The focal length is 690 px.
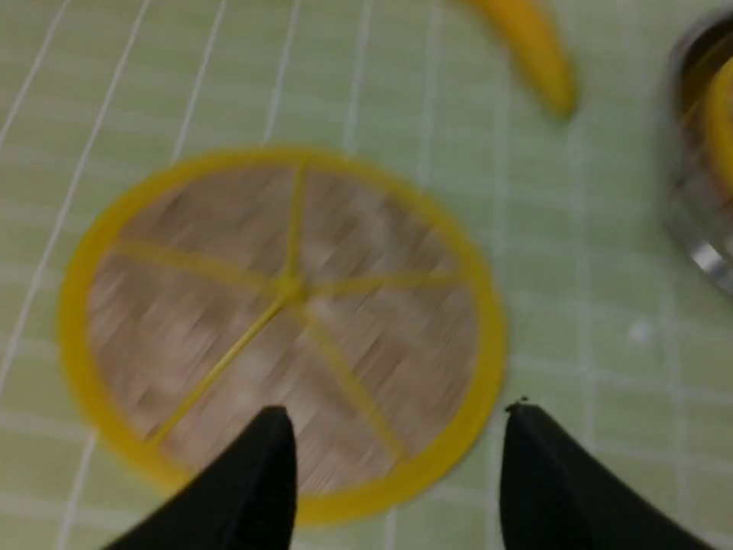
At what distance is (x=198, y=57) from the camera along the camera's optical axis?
403 mm

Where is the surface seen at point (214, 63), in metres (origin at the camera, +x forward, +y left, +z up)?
(0.403, 0.088, 0.122)

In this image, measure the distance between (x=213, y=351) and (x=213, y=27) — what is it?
8.22 inches

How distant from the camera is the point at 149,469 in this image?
286mm

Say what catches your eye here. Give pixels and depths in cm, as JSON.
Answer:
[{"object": "lid", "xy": [282, 320], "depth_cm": 32.4}]

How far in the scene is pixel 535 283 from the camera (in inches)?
14.05

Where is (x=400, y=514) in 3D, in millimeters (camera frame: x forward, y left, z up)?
(295, -15, -103)

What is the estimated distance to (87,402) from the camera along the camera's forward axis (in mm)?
298

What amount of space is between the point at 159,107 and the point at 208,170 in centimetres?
5.3

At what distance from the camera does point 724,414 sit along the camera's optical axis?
33.2 centimetres

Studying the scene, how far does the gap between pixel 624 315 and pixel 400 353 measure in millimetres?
122

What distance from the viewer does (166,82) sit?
39.3 centimetres

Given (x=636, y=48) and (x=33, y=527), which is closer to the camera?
(x=33, y=527)

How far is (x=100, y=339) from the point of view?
313 millimetres

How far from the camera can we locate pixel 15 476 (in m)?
0.292

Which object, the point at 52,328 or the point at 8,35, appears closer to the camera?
the point at 52,328

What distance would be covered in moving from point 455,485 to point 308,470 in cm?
6.5
